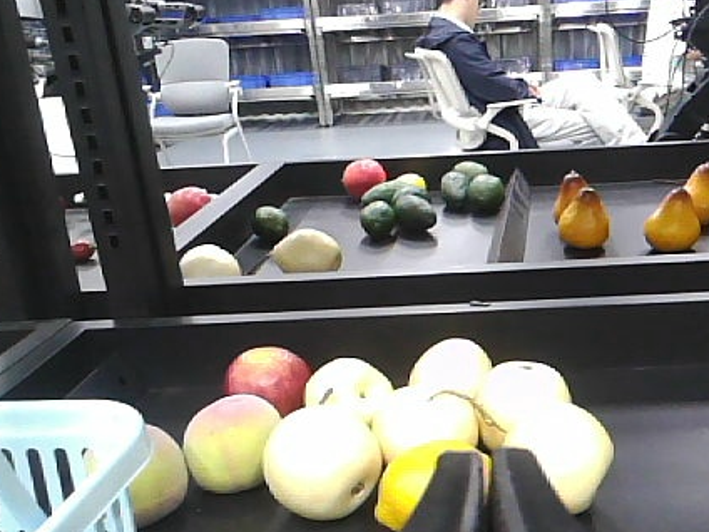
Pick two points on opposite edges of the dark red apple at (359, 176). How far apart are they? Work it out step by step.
Real size ≈ 7.8 cm
Edges: (344, 188), (378, 163)
Size in pixels = √((378 - 344)² + (188 - 163)²) = 42 px
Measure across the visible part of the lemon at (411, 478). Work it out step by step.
Real size ≈ 7.2 cm
Edges: (375, 516), (449, 440)
Size in pixels = √((449 - 375)² + (516 - 440)²) = 106 px
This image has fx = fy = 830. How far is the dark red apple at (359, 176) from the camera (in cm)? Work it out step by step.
Depth = focal length × real size / size in pixels = 830 × 7.8 / 42 = 154.1 cm
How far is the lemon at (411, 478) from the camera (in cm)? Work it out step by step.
Depth = focal length × real size / size in pixels = 830 × 7.2 / 106 = 56.4 cm
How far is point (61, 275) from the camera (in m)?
0.91
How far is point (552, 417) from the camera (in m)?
0.59
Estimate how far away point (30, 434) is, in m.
0.48
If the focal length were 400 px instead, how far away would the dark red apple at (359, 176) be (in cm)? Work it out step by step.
Depth = focal length × real size / size in pixels = 400 × 7.8 / 42 = 74.3 cm
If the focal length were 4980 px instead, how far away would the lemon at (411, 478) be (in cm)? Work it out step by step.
Depth = focal length × real size / size in pixels = 4980 × 7.2 / 106 = 338.3 cm
